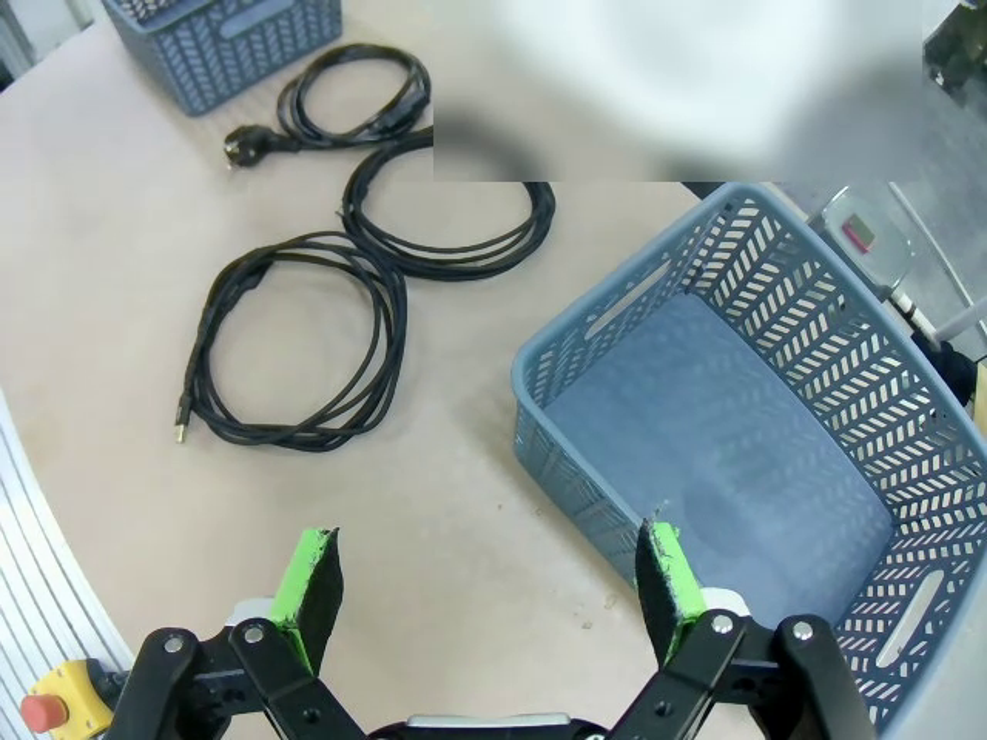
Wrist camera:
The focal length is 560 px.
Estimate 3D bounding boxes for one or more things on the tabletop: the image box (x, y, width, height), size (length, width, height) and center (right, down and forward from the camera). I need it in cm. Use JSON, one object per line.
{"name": "coiled black cable", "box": [176, 231, 231, 221], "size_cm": [18.4, 16.0, 2.2], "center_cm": [-14.1, -3.1, 38.9]}
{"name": "coiled black cable", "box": [225, 43, 207, 123], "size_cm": [19.6, 15.0, 2.9], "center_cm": [-15.7, -26.2, 47.4]}
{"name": "coiled black cable", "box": [341, 128, 214, 154], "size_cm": [16.7, 12.1, 1.5], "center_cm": [-4.1, -12.4, 43.7]}

